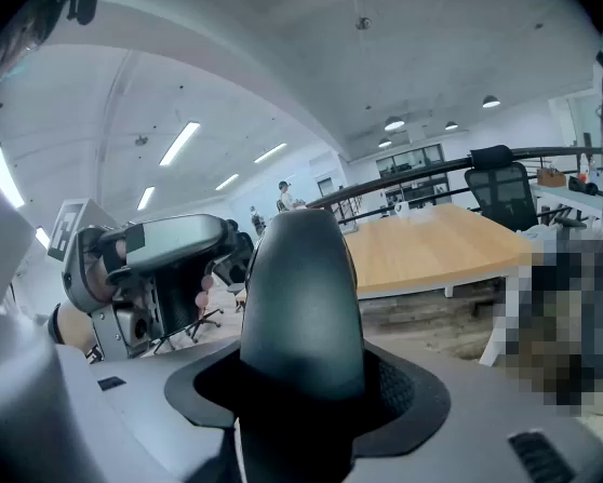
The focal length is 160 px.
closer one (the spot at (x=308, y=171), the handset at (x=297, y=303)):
the handset at (x=297, y=303)
